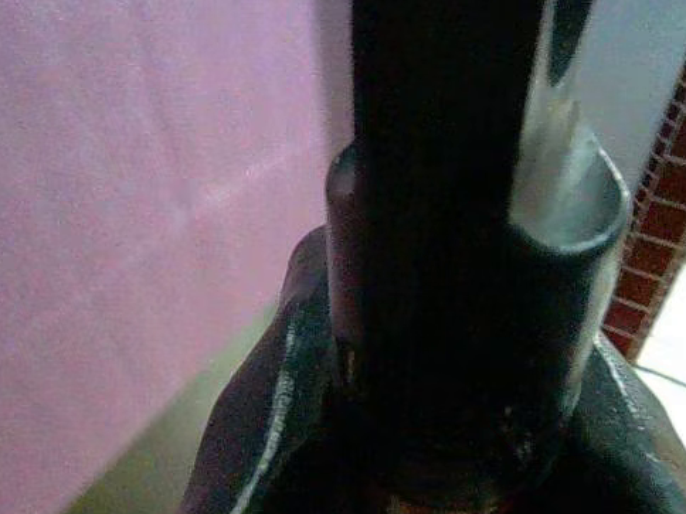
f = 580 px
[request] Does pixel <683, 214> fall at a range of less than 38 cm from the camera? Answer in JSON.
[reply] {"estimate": false}
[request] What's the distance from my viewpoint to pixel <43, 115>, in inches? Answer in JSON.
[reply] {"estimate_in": 11.2}
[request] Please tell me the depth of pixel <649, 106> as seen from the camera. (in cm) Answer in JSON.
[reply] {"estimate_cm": 53.3}
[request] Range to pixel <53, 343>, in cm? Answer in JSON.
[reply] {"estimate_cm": 33.2}
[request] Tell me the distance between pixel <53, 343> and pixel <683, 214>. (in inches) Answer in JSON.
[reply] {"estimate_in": 22.7}
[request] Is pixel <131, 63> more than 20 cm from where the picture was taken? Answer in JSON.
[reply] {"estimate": true}
